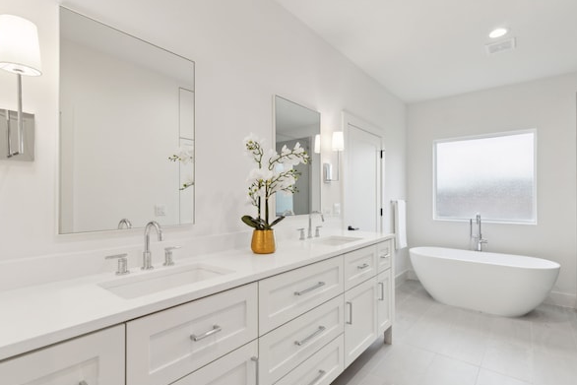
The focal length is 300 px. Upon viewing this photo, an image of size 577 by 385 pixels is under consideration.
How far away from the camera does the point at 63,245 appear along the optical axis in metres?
1.21

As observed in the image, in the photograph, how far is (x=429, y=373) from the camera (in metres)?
2.09

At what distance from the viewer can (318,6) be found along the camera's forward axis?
7.57 ft

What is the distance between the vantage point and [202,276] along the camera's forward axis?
57.6 inches

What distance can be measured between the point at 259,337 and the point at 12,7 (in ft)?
5.17

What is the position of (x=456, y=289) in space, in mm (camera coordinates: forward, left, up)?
(3301, -1851, -1075)

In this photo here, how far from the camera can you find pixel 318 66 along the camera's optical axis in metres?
2.71

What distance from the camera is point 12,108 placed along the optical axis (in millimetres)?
1101

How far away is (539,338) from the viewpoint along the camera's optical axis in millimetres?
2610

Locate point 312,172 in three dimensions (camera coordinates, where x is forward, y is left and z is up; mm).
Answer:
(2633, -211, 173)

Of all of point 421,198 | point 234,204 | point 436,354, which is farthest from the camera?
point 421,198

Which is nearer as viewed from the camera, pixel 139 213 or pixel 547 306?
pixel 139 213

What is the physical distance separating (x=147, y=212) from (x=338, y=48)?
2.40 meters

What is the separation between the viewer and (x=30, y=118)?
114 cm

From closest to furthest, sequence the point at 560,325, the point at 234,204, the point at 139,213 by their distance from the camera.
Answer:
the point at 139,213, the point at 234,204, the point at 560,325

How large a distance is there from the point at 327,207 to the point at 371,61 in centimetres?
167

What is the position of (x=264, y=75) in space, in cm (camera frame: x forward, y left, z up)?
(216, 17, 84)

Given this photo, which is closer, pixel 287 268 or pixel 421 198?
pixel 287 268

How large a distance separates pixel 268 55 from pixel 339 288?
1689mm

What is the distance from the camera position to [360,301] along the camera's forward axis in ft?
6.73

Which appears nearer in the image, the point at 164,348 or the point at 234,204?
the point at 164,348

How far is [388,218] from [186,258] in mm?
3071

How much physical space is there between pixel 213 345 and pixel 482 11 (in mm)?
2927
